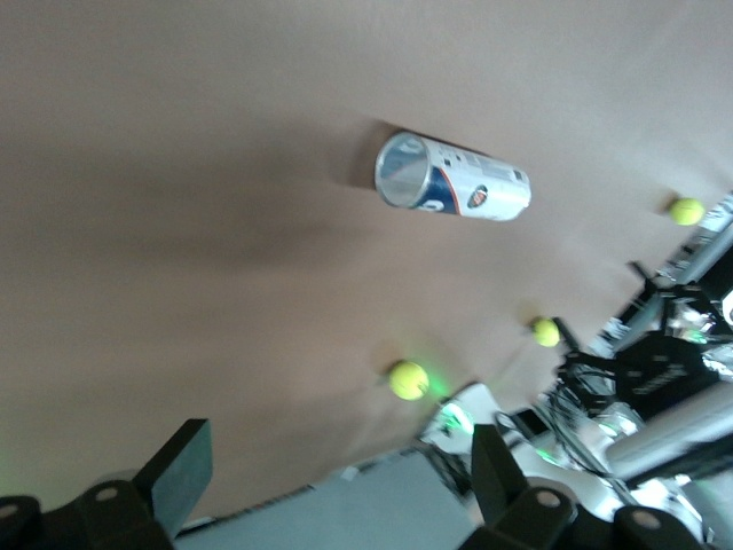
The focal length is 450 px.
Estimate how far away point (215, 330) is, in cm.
51.3
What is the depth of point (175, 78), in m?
0.324
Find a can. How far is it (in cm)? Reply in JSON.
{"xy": [458, 189], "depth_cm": 46.9}
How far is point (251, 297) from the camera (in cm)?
51.1
